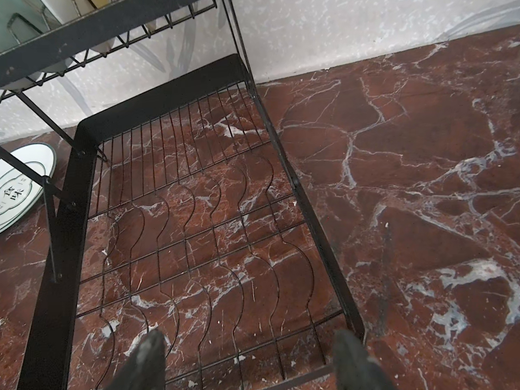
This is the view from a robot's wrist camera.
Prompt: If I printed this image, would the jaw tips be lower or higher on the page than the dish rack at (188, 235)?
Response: Lower

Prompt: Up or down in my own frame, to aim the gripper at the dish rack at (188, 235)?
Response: Down

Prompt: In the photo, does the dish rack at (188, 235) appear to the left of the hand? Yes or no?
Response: Yes

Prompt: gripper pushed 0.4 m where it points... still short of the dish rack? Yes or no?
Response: No

